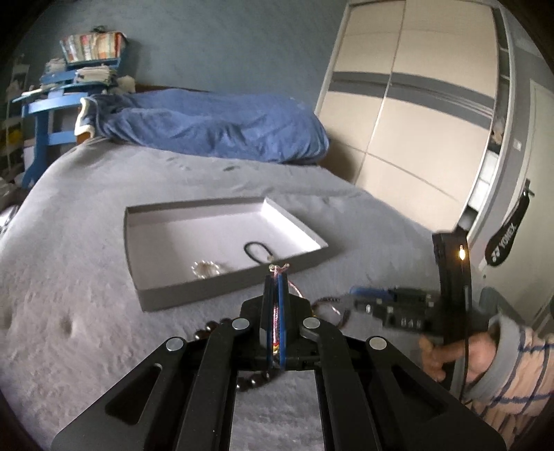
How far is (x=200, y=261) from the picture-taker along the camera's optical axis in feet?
0.936

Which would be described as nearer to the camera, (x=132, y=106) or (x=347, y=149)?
(x=132, y=106)

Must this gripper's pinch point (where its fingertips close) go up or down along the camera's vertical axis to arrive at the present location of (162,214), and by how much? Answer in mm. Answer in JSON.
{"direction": "up", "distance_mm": 60}

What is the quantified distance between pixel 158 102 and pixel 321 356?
135.8 centimetres

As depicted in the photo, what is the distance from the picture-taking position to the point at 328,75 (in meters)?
1.770

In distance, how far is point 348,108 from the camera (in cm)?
165.0

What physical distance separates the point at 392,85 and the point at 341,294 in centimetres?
173.7

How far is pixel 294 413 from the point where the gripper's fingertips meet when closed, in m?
0.123

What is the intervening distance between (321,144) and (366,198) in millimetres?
458

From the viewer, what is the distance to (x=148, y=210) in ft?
1.018

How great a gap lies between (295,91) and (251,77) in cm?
47.8

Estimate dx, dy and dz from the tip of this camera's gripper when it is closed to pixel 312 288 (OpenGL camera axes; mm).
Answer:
(51, -50, -168)

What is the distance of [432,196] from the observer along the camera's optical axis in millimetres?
1087

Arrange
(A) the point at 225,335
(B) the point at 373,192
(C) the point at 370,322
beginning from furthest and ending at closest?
(B) the point at 373,192, (C) the point at 370,322, (A) the point at 225,335

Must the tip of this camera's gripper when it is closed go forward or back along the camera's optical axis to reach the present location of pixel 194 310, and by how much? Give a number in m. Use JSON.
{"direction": "forward", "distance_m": 0.081}

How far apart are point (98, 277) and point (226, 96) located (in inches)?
50.56

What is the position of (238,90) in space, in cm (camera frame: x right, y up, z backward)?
(-34.0, 120.9, -154.8)

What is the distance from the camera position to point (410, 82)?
107.3 centimetres

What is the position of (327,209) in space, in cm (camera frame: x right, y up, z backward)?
(14.9, 5.9, -61.7)

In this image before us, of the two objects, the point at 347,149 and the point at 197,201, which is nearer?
the point at 197,201

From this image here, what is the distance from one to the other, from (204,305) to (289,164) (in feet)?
3.276

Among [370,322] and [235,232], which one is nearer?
[370,322]

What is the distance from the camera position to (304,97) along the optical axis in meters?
1.850

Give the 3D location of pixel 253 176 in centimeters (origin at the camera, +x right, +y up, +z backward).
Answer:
(-8.3, 18.5, -72.6)

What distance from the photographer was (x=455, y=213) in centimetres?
95.1

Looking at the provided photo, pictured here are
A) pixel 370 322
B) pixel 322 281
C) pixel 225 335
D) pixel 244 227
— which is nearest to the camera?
pixel 225 335

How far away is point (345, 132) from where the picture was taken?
1.708 meters
